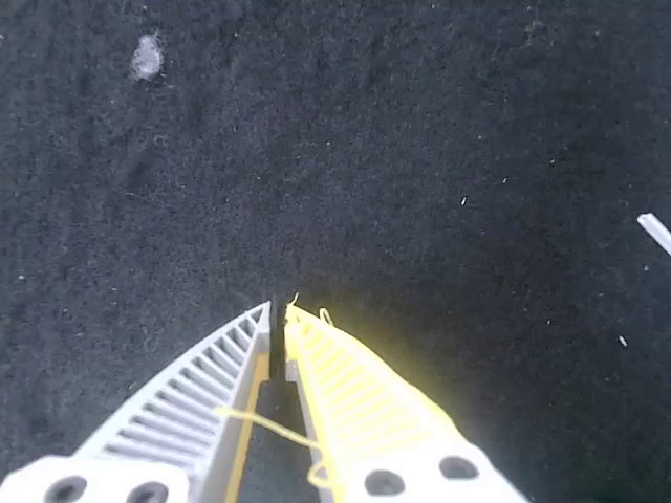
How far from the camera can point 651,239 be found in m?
0.138

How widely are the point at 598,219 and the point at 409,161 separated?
57 millimetres

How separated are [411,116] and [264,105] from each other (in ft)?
0.147

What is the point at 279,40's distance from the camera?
148 millimetres

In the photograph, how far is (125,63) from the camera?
0.150 meters

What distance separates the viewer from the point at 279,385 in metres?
0.139

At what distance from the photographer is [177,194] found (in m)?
0.146

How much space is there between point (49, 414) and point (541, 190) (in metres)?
0.160

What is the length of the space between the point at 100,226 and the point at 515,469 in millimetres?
141

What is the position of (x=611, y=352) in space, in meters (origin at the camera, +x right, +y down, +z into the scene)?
(0.082, 0.031, 0.136)

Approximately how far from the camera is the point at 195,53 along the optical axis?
0.149 m

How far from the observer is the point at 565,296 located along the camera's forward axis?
13.8cm

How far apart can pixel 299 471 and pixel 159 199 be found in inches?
3.55

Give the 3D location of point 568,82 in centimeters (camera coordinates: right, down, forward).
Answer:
(7.4, -4.8, 14.3)

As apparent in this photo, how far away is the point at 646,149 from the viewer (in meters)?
0.140

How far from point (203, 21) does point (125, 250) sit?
75mm

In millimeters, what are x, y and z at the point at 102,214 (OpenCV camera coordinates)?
(-67, -9, 146)

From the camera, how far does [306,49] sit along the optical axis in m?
0.147
